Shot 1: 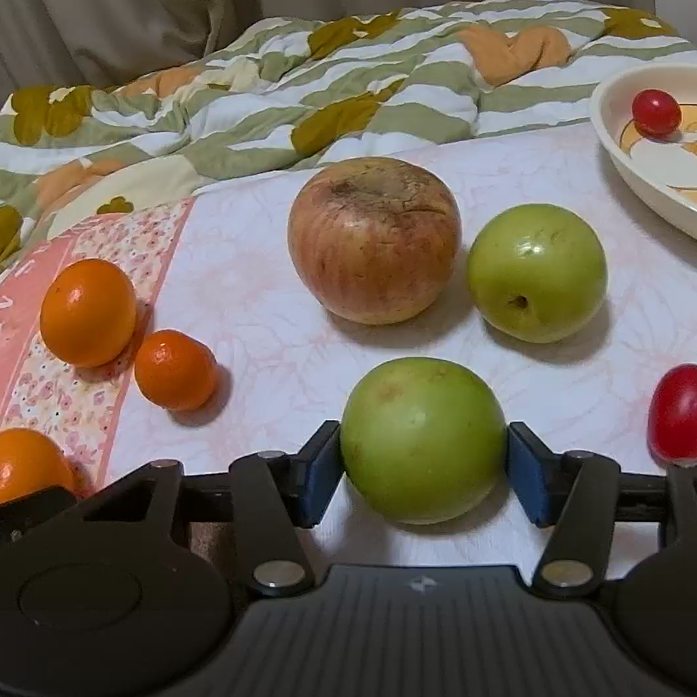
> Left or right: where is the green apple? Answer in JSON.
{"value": "right"}
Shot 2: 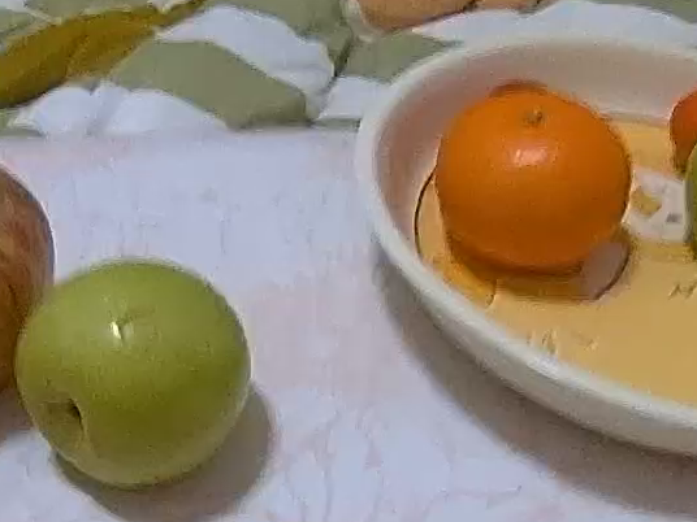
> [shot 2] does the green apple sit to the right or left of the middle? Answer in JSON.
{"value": "left"}
